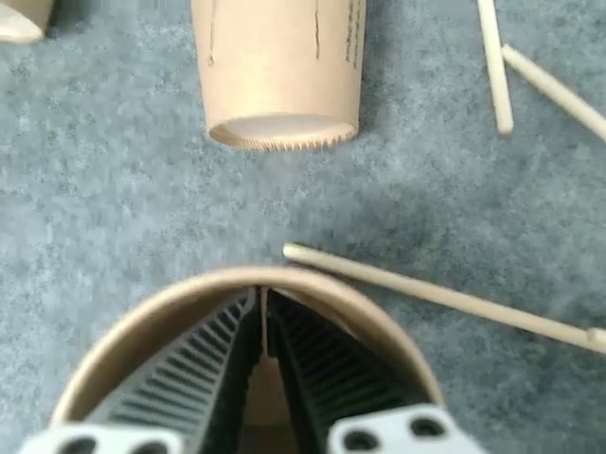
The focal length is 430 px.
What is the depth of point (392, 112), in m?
0.160
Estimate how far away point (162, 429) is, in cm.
7.5
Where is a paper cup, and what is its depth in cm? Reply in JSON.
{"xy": [279, 71], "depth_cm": 11.7}
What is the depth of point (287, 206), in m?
0.161
